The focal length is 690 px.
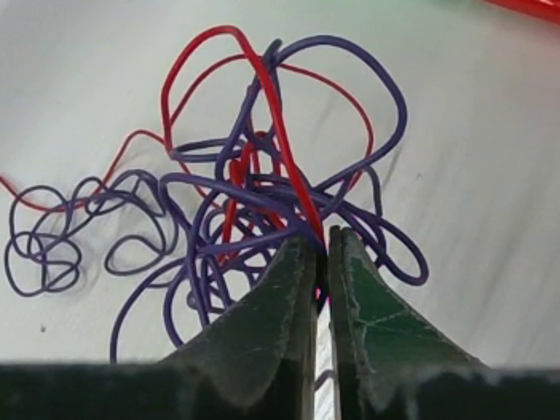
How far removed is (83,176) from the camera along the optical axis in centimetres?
33.7

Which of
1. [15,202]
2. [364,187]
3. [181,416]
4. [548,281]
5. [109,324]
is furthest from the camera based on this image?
[15,202]

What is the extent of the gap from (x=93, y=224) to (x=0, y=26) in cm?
13.9

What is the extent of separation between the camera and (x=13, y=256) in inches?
13.47

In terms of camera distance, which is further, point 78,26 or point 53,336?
point 78,26

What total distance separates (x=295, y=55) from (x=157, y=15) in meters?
0.083

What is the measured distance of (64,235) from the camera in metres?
0.332

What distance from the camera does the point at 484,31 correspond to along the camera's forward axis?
0.898 ft

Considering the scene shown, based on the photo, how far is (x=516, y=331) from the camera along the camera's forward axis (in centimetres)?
24.3

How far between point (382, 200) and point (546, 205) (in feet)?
0.206

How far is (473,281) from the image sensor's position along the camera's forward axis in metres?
0.253

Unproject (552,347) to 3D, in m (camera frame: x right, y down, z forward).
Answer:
(0.095, 0.048, 0.237)

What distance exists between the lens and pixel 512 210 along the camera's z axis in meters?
0.253

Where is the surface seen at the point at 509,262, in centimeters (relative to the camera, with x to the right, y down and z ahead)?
(8.4, 1.9, 24.9)

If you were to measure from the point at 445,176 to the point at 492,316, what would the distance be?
5.6 cm

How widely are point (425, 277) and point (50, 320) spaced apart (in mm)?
173

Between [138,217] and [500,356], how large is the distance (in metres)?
0.168

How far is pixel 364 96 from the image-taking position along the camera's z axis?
28.8 cm

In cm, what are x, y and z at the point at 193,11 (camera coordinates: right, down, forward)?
(-4.2, -9.7, 33.5)

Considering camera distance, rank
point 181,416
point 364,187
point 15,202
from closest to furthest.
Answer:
point 181,416 < point 364,187 < point 15,202

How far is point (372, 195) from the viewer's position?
27.5 cm

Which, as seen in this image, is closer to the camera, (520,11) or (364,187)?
(520,11)

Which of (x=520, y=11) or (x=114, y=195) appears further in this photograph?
(x=114, y=195)
